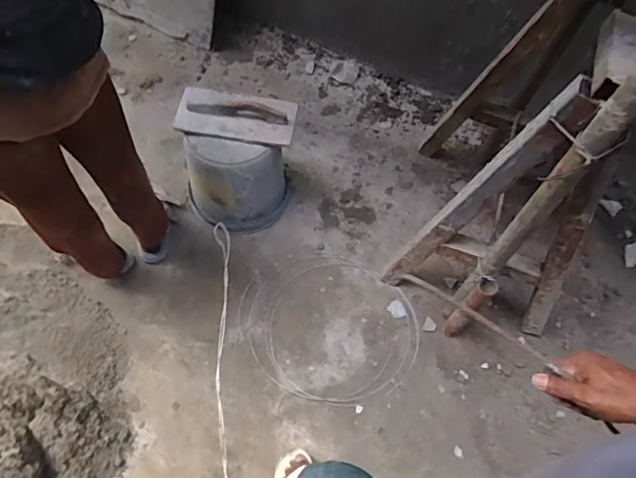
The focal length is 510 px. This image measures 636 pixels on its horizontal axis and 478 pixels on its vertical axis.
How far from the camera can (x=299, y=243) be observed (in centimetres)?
158.2

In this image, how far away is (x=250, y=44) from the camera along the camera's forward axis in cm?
202.7

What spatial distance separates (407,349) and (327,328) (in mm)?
235

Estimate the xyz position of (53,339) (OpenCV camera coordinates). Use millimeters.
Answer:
(-673, 255, 1291)

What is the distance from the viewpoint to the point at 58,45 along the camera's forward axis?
30.26 inches

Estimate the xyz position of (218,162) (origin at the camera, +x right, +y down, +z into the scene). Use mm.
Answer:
(-260, -199, 1330)

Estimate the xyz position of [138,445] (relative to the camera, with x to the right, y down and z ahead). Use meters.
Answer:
(-0.442, 0.507, 1.250)

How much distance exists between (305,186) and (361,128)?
0.35 meters

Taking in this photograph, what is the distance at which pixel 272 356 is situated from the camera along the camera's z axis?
138.8 cm

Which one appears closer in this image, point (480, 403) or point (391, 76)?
point (480, 403)

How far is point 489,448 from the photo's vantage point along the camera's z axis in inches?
51.81

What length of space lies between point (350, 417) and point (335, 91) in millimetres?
1190

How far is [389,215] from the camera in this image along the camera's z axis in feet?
5.41

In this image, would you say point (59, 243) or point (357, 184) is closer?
point (59, 243)

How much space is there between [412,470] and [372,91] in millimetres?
1340

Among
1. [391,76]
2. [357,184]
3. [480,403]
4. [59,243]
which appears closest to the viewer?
[59,243]

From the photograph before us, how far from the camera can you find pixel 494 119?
1.62m

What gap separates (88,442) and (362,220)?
97.0 centimetres

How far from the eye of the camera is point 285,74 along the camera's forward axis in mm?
1944

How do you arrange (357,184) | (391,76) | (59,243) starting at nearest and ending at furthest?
1. (59,243)
2. (357,184)
3. (391,76)

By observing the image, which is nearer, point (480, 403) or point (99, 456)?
point (99, 456)

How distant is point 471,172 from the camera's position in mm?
1866

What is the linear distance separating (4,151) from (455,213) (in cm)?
94.8
